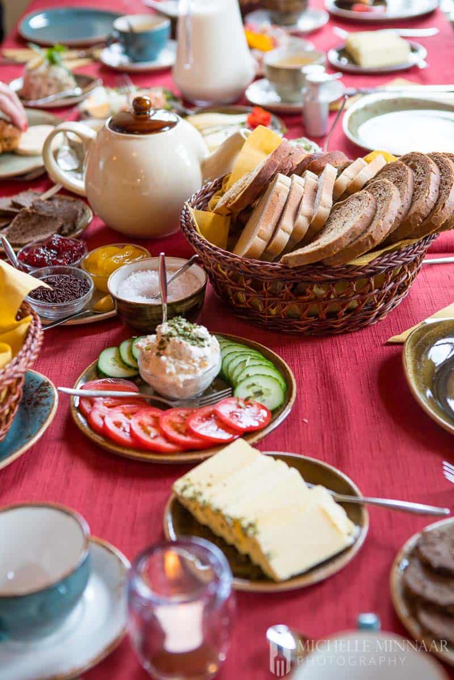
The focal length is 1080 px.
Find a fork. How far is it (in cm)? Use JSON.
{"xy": [153, 398], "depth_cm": 107.7}
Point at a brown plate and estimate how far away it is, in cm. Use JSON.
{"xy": [214, 386], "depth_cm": 111.2}
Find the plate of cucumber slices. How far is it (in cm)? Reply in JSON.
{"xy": [181, 423], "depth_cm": 104.4}
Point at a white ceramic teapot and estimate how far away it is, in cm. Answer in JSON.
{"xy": [135, 169], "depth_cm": 132.9}
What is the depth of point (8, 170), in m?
1.598
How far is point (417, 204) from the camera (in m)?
1.139
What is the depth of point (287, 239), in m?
1.162
